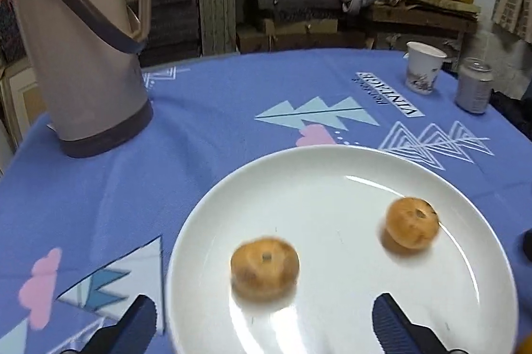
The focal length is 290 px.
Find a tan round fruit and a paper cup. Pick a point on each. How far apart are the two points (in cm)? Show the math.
Tan round fruit: pixel (265, 266), depth: about 18.1 cm
Paper cup: pixel (426, 59), depth: about 38.8 cm
Offset across the image: about 40.3 cm
Depth offset = 38.8 - 18.1 = 20.7 cm
Straight-line distance = sqrt(offset across the image^2 + depth offset^2) = sqrt(40.3^2 + 20.7^2) = 45.3 cm
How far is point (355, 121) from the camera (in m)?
0.367
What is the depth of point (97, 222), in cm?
26.2
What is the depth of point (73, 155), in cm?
34.8
